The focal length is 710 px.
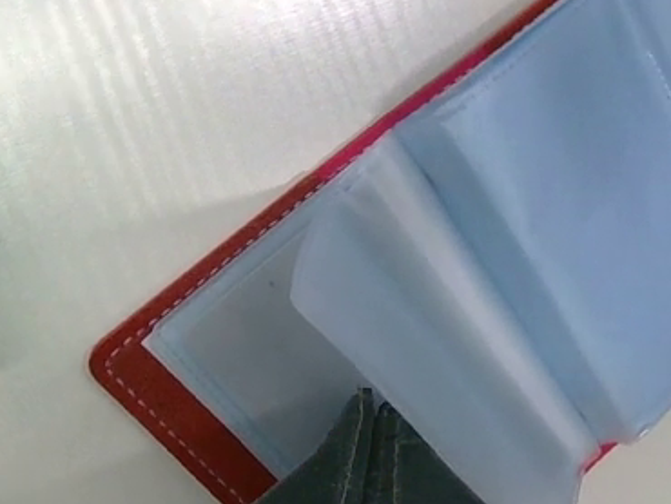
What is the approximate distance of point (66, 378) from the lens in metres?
0.141

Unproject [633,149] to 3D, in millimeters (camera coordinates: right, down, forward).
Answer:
(68, -23, 157)

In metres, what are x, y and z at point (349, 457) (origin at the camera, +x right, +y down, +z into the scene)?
(0.002, 0.030, 0.103)

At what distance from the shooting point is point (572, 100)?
153 mm

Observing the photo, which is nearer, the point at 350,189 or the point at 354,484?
the point at 354,484

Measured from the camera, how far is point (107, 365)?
0.467 ft

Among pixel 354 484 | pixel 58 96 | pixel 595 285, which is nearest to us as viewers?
pixel 354 484

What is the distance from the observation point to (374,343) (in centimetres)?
15.0

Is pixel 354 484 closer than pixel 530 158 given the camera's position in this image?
Yes

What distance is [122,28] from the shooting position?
13.4 cm

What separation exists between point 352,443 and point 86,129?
2.92 inches

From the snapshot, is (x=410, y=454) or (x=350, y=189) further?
(x=350, y=189)

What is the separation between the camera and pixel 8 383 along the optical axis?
0.138 m

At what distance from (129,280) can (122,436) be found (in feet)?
0.105

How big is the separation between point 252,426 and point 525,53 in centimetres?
9.7

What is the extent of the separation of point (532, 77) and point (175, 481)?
0.373ft

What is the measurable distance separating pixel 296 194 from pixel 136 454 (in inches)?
2.44

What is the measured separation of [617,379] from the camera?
16.3cm

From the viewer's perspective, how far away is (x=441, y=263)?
5.87 inches

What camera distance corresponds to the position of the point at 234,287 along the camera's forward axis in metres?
0.146

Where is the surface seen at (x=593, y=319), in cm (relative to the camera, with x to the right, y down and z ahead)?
(6.0, 1.6, 15.9)

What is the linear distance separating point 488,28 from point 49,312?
4.11 inches

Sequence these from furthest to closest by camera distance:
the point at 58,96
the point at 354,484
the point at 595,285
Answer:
1. the point at 595,285
2. the point at 58,96
3. the point at 354,484
